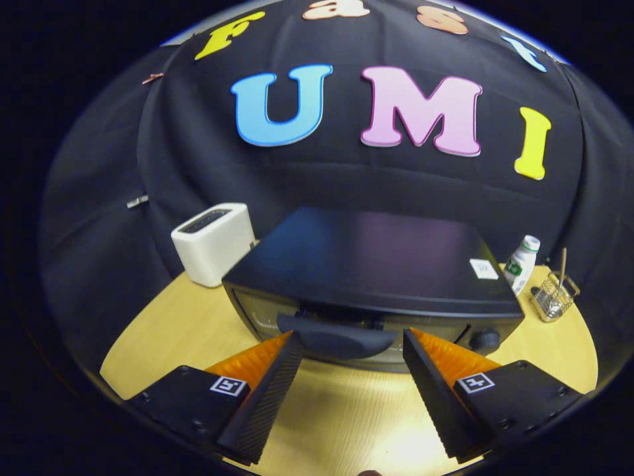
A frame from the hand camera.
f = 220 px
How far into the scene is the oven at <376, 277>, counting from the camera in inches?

8.3

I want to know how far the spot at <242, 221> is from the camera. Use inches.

21.2

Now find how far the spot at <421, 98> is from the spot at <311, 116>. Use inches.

13.7

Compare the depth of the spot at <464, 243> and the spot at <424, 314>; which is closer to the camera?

spot at <424, 314>

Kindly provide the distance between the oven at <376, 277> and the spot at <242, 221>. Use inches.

16.7

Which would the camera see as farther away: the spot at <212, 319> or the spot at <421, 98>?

spot at <421, 98>

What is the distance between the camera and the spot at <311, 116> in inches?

22.7

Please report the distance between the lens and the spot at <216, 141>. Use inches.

25.0

